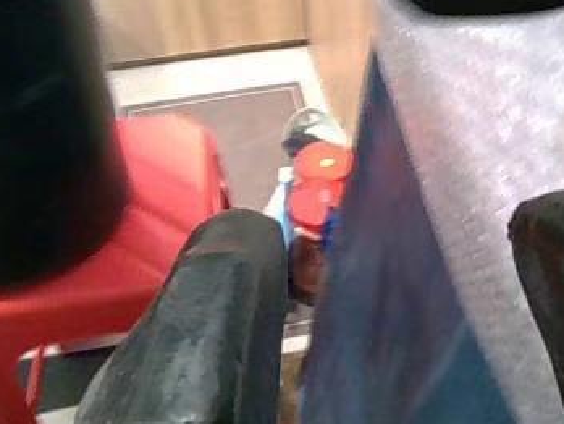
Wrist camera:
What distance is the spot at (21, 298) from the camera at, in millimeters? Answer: 589
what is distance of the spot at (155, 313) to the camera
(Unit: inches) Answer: 2.7
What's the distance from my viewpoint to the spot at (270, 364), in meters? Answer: 0.073
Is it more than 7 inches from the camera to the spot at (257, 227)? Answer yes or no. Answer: no
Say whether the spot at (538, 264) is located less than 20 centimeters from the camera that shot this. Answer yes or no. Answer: yes
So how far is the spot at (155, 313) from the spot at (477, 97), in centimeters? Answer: 14.1
